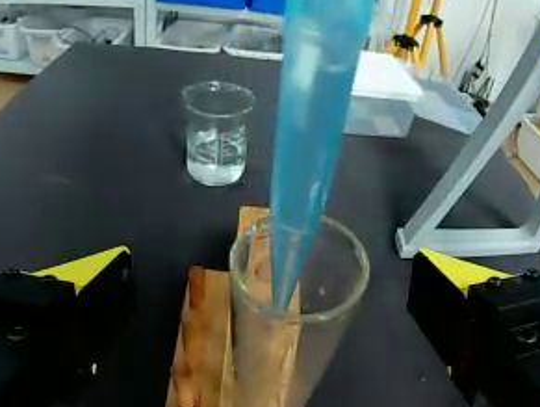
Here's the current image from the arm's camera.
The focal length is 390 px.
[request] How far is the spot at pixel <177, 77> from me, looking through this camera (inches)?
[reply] 21.3 in
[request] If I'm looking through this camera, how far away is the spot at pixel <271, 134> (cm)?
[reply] 45.7 cm
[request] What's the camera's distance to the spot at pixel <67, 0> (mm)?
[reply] 1544 mm
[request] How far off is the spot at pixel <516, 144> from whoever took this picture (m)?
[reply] 2.030 m
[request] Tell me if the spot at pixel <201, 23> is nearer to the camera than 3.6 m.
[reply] yep
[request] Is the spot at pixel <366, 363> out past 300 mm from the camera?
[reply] nope
